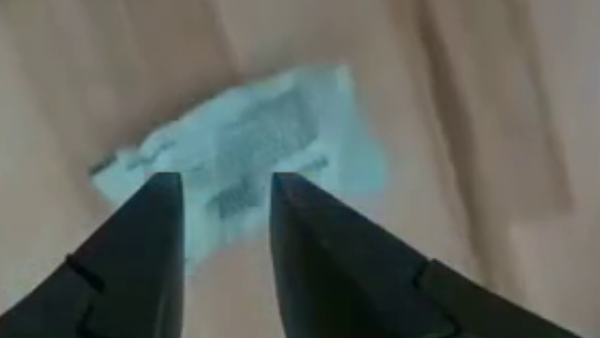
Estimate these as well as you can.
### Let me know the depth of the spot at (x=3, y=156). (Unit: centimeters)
About 14.9 centimeters.

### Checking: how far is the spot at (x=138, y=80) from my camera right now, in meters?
About 0.144 meters.

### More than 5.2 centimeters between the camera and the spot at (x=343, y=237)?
Yes.

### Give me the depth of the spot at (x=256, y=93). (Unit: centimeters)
About 14.5 centimeters.

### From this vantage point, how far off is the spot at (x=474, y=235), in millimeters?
About 162 millimeters.

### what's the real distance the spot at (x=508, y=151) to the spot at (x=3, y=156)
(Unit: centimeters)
About 10.8 centimeters.

